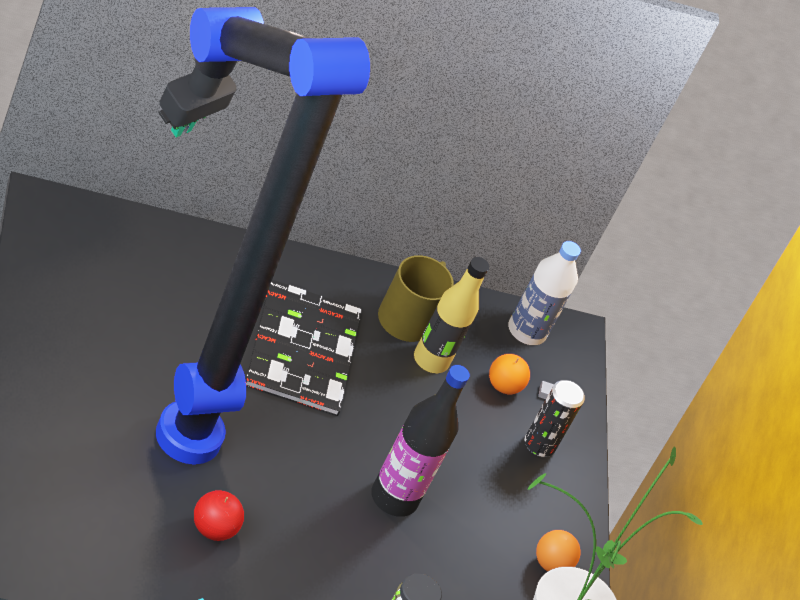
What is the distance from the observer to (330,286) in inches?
194.94

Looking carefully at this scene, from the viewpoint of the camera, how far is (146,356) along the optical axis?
4.734 meters

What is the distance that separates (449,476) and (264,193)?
696 millimetres

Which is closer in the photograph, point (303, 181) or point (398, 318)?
point (303, 181)

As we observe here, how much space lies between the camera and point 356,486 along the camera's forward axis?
15.415ft

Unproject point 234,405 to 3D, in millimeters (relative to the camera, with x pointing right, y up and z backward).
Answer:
(-242, -154, -4555)

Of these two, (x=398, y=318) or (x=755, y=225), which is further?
(x=755, y=225)

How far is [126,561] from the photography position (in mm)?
4470

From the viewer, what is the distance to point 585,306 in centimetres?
617.3

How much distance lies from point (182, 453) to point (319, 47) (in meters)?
0.784

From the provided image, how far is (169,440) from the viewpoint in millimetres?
4600

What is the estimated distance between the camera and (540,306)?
4942mm

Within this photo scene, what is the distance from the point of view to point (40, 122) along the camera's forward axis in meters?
5.122

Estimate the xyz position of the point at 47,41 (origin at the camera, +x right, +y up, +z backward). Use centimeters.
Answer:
(-56.5, 41.4, -498.8)

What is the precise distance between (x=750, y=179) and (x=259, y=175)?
5.546 feet

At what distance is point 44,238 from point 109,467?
0.442 m

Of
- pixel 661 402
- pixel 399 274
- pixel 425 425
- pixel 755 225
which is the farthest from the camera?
pixel 755 225
